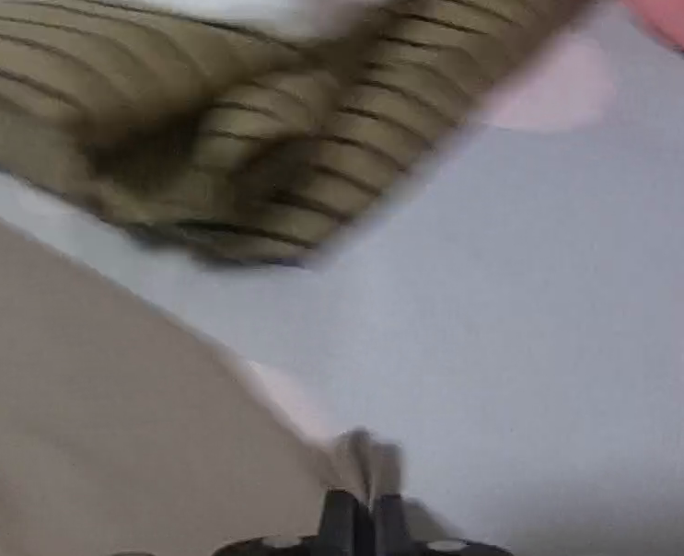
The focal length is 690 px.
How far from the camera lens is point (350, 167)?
223 mm

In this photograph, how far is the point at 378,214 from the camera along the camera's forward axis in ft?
0.79

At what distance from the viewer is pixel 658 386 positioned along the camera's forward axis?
205 millimetres

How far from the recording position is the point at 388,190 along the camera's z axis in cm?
23.5

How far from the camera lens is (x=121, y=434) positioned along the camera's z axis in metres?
0.17

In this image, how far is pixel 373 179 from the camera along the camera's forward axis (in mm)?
228

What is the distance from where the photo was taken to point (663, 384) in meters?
0.20

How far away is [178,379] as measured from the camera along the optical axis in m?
0.18

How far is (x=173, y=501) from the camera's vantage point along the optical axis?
163mm
